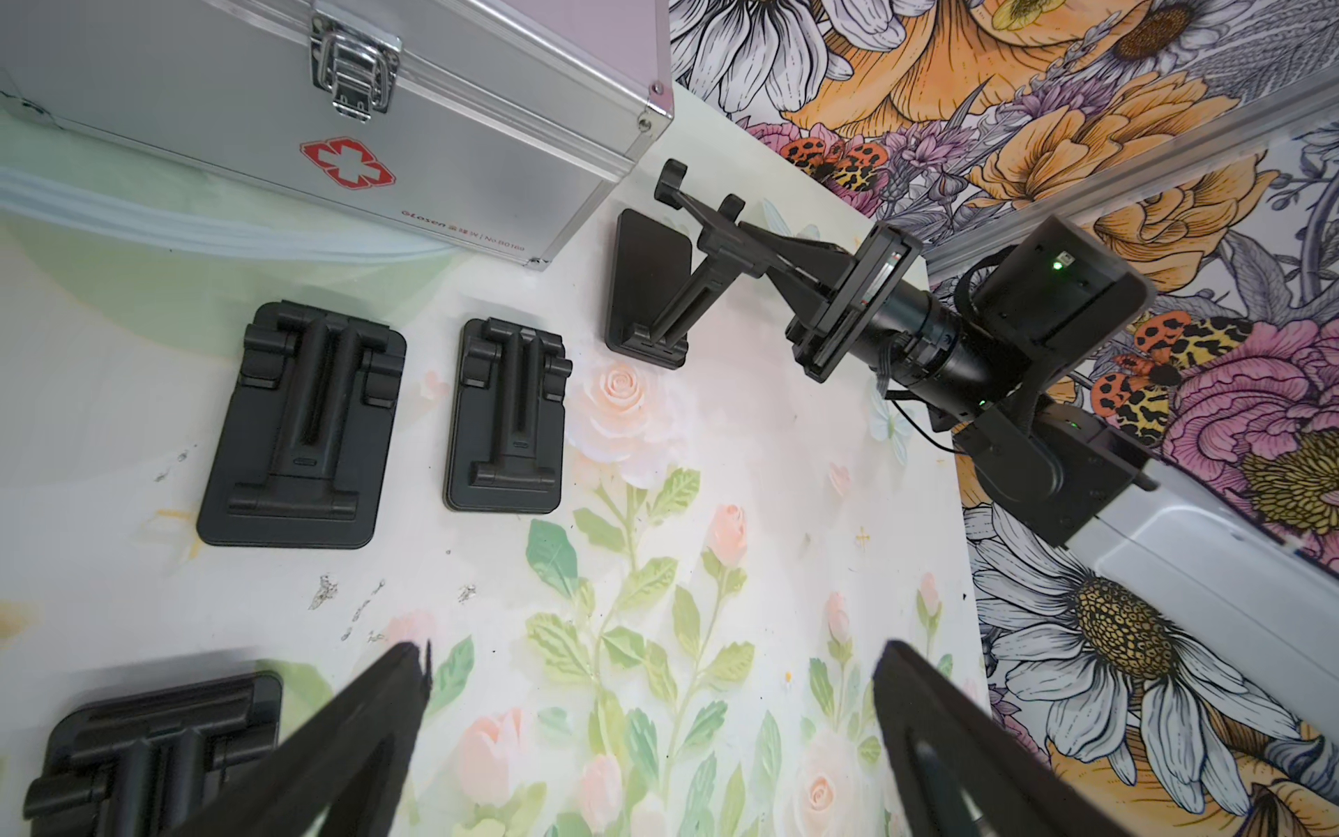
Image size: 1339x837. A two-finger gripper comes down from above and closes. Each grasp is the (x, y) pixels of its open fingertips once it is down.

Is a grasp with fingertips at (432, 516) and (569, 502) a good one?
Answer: No

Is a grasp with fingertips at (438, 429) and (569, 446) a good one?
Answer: Yes

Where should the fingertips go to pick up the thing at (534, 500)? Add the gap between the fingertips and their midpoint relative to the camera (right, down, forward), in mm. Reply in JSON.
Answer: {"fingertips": [[437, 406], [573, 431]], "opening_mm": 90, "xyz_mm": [-95, 9, 309]}

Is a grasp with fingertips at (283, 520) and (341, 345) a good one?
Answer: No

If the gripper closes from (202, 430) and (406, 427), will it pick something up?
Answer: Yes

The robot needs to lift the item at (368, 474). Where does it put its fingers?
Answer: [[199, 412], [409, 440]]

